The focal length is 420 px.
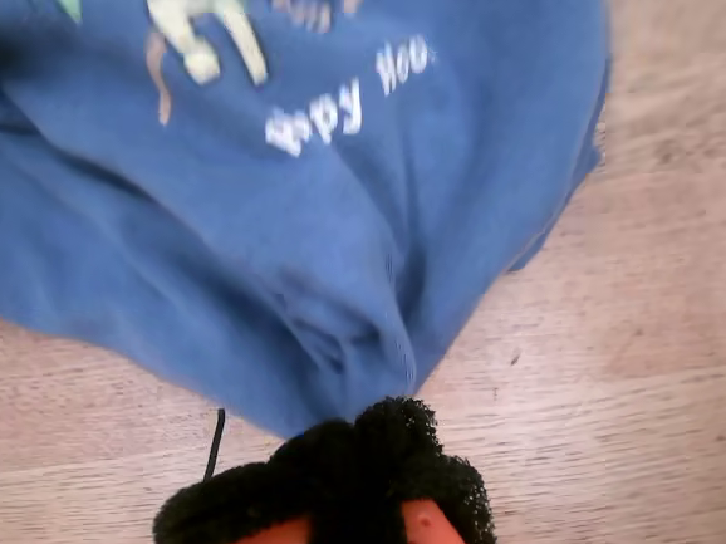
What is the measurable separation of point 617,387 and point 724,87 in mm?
115

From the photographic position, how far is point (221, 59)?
0.477 feet

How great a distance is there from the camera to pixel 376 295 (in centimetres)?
12.8

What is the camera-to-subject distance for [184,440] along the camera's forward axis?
17.3cm

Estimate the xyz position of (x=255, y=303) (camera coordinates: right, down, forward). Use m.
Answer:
(-0.038, 0.011, 0.148)

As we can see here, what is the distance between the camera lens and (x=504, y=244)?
14.2 centimetres

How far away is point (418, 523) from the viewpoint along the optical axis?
0.249ft

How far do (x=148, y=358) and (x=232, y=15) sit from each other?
13.0 cm

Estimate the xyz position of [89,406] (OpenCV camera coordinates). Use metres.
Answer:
(-0.116, 0.057, 0.173)

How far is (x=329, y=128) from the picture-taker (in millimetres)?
144

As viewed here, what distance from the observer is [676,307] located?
0.537 ft

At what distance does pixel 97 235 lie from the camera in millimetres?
155

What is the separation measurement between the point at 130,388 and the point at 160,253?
65 millimetres

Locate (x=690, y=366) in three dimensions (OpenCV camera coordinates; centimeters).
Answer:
(11.8, 3.4, 16.3)

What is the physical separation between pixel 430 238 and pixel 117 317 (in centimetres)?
12.0

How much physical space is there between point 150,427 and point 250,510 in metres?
0.121

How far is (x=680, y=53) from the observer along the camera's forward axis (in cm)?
16.1

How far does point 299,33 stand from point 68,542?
0.740 feet
